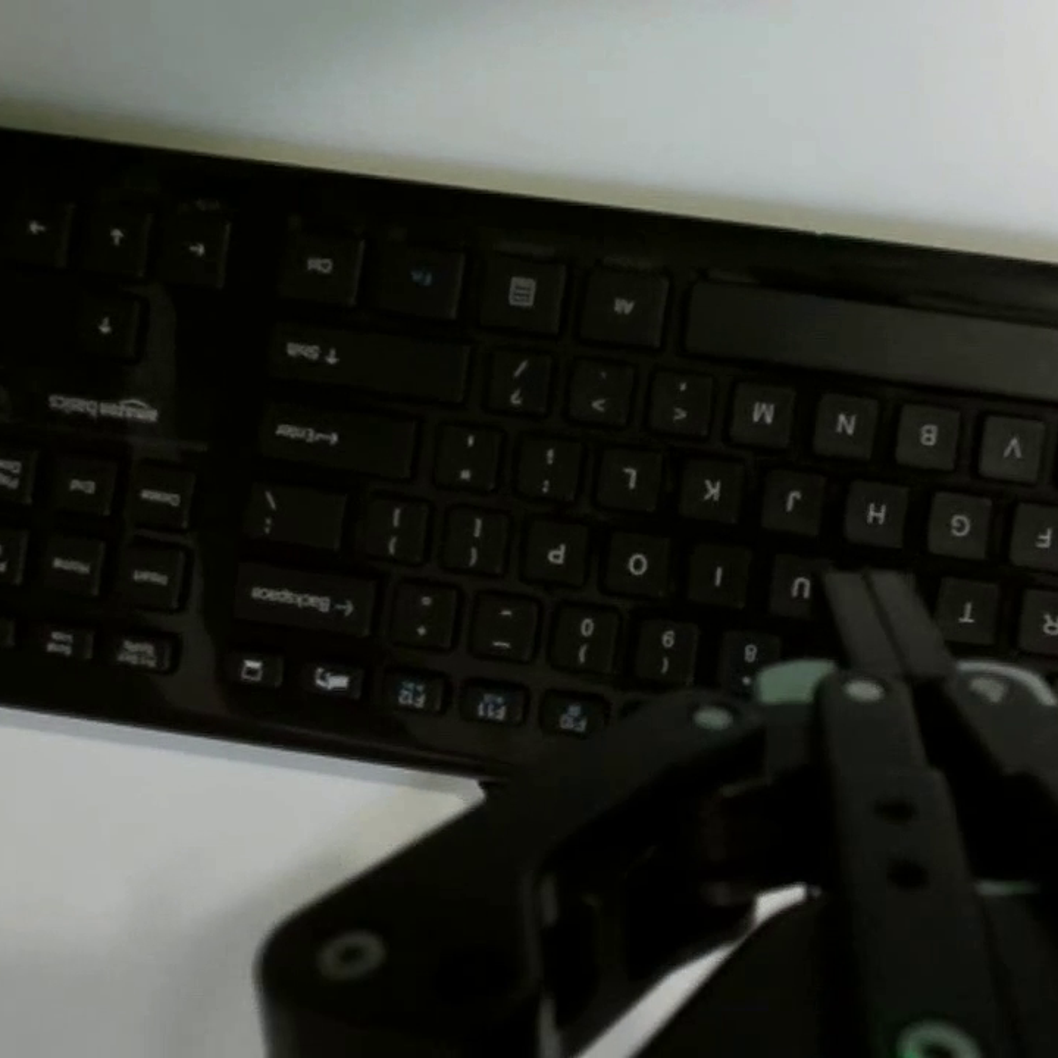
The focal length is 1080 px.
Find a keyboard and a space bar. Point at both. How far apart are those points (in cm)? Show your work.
Keyboard: pixel (229, 450), depth ~ 25.3 cm
Space bar: pixel (916, 347), depth ~ 24.4 cm
Offset across the image ~ 16.1 cm
Depth offset = 25.3 - 24.4 = 0.9 cm
Total distance = sqrt(offset across the image**2 + depth offset**2) = sqrt(16.1**2 + 0.9**2) = 16.1 cm
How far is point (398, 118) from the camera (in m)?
0.263
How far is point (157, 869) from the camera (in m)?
0.276
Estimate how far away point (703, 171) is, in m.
0.260
